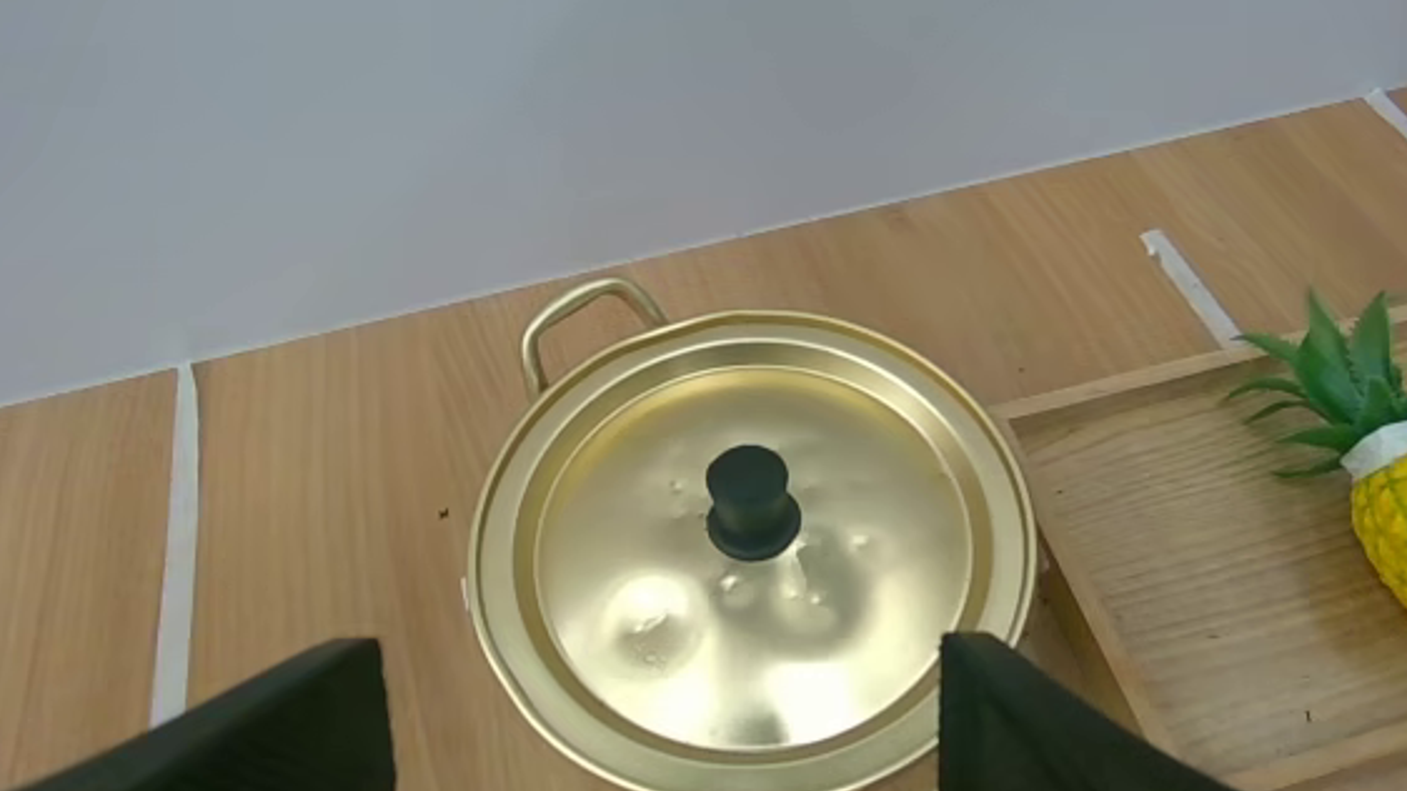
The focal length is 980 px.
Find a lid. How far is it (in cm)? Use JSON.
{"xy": [824, 516], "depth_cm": 29.5}
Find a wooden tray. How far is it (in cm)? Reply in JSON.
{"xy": [1200, 591], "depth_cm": 34.9}
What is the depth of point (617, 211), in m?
0.449
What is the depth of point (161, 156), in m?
0.367
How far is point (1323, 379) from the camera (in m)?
0.342
